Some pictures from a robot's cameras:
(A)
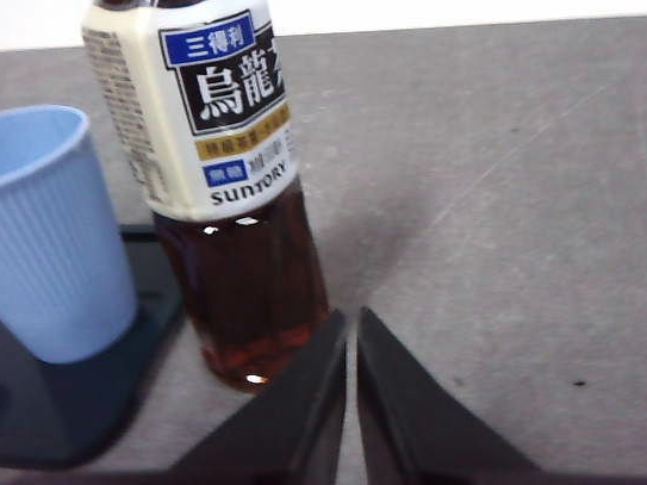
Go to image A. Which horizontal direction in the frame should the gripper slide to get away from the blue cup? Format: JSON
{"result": "right"}
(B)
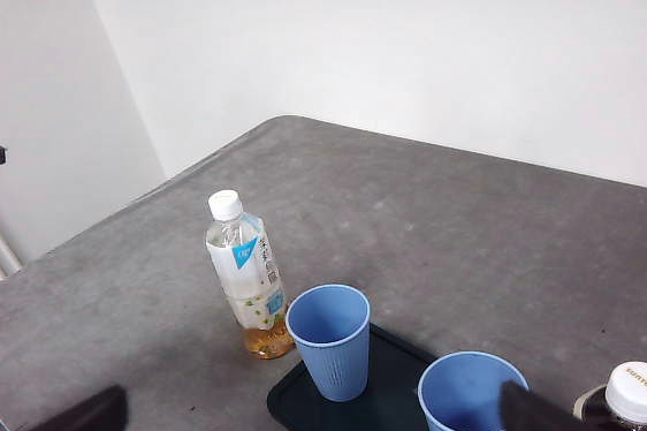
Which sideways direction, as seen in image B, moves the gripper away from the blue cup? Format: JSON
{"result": "left"}
